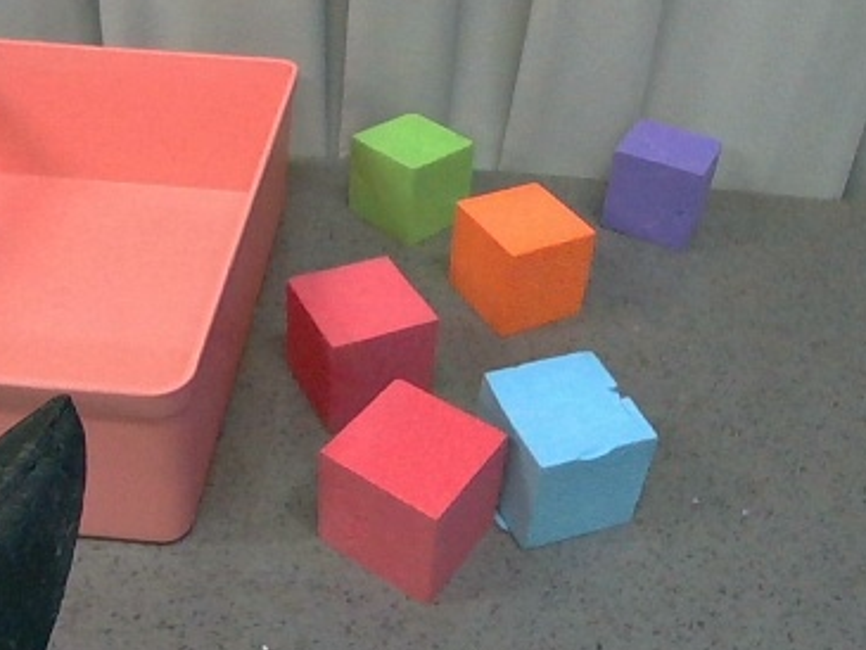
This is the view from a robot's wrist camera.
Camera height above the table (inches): 13.6
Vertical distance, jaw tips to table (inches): 10.8
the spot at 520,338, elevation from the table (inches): 0.0
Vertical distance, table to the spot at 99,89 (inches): 3.0
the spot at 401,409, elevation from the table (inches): 2.3
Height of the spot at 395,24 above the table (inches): 4.6
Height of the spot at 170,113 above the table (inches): 2.4
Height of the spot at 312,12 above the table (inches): 4.6
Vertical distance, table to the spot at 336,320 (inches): 2.3
